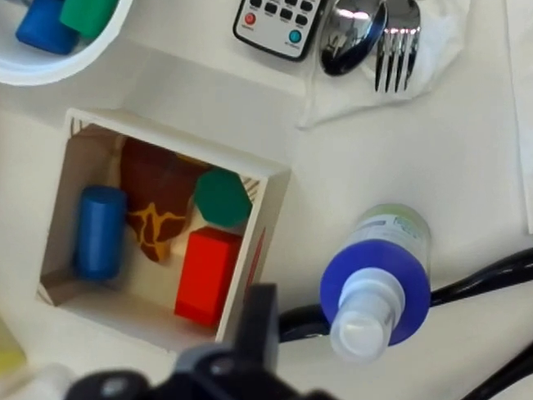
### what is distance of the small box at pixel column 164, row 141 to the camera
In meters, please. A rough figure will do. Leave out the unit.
0.36

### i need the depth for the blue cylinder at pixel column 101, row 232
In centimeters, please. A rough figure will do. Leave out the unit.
41

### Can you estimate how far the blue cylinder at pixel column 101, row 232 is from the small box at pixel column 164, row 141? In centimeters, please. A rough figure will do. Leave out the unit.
9

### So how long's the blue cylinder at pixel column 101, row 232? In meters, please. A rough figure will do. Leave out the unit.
0.07

